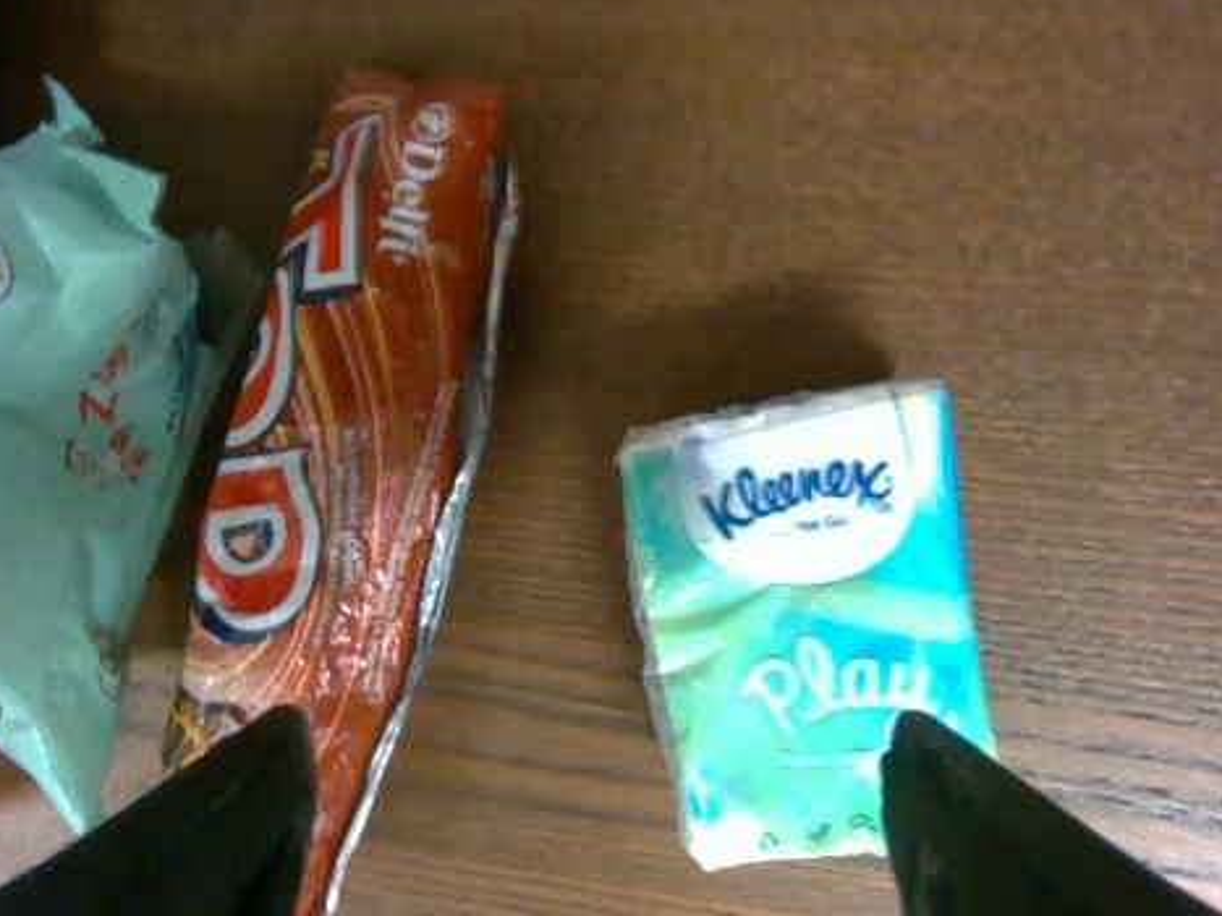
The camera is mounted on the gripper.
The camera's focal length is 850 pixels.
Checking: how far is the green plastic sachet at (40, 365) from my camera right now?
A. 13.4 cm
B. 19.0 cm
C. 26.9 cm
A.

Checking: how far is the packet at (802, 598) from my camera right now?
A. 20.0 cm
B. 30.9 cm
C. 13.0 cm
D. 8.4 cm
C.

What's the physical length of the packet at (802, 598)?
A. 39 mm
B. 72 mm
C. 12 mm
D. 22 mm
B.

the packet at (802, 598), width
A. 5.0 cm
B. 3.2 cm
A.

